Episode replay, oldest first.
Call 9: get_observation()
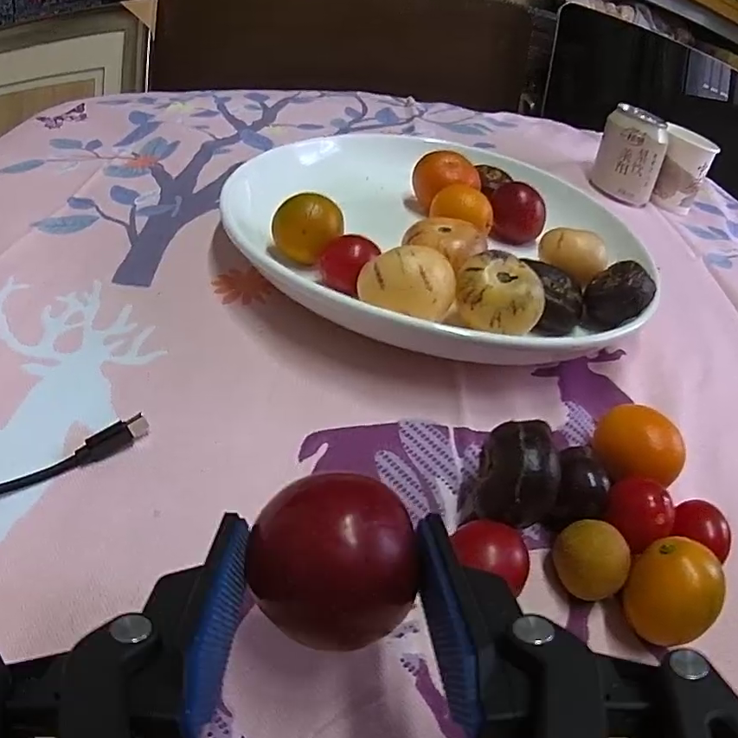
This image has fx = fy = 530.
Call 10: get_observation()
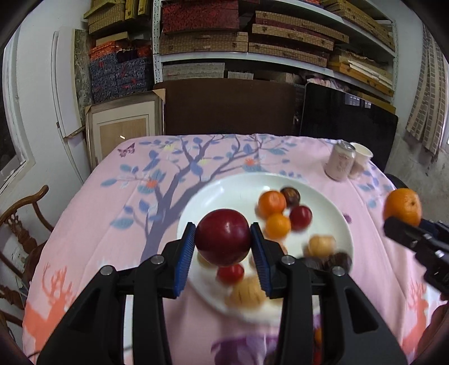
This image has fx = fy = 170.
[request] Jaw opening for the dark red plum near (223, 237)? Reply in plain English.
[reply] I'd estimate 3.7cm.
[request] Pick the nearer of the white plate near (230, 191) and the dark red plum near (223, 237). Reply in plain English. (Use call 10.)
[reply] The dark red plum, by the look of it.
